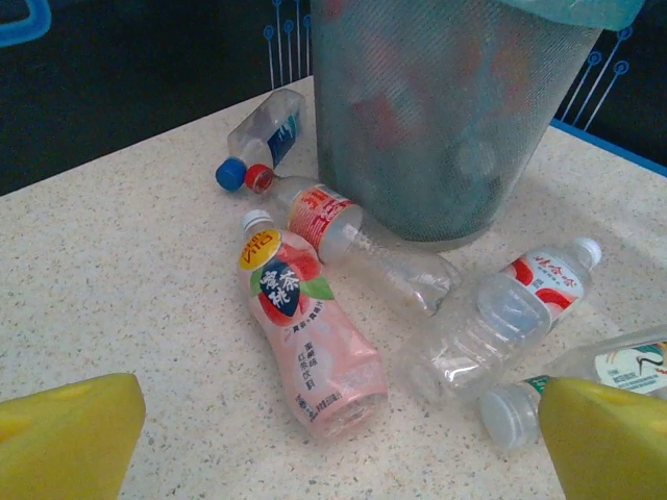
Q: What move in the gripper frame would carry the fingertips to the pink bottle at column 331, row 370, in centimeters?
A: It's 0.5 cm left, 11.4 cm down and 12.9 cm forward in the gripper's frame.
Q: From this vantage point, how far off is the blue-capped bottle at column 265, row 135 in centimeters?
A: It's about 45.8 cm away.
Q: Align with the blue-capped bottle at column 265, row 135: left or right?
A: The blue-capped bottle at column 265, row 135? left.
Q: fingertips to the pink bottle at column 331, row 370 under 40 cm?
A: Yes
